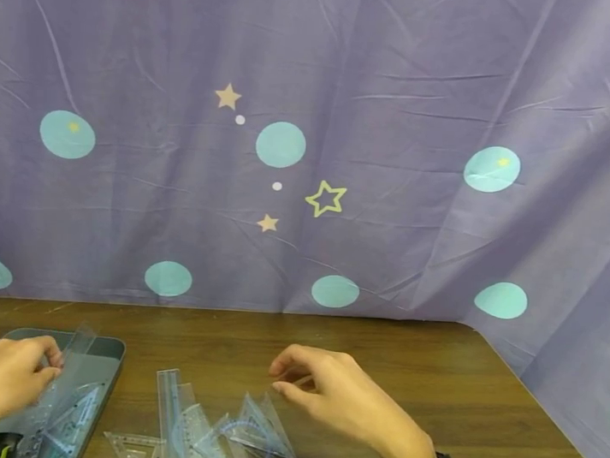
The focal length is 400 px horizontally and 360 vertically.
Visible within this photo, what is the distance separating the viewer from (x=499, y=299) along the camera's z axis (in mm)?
792

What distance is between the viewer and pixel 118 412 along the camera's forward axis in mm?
503

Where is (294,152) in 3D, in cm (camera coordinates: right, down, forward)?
(-1.7, -12.3, 59.8)

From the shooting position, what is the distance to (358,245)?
2.280 ft

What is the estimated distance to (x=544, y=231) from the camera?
0.692 m

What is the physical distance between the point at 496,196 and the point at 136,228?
1.837 ft

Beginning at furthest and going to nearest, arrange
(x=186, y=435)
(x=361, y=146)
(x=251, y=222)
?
(x=251, y=222), (x=361, y=146), (x=186, y=435)

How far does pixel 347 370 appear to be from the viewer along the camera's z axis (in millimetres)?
380

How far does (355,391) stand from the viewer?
14.39 inches

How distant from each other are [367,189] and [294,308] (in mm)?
292

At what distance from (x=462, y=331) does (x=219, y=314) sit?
0.487 metres

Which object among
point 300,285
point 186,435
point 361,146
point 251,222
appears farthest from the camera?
point 300,285

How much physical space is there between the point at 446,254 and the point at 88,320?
626mm

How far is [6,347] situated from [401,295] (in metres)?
0.628

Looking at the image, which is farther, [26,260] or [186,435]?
[26,260]

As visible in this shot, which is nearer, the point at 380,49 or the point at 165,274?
the point at 380,49

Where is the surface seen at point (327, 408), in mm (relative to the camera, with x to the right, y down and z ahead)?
(20, 180, 363)

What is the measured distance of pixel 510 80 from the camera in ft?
1.952

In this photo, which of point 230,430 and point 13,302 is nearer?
point 230,430

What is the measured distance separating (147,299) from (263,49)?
0.500 meters

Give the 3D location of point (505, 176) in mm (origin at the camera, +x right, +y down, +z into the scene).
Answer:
(289, -83, 645)

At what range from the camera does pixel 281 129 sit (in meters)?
0.578

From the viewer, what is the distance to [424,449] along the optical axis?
0.348 meters
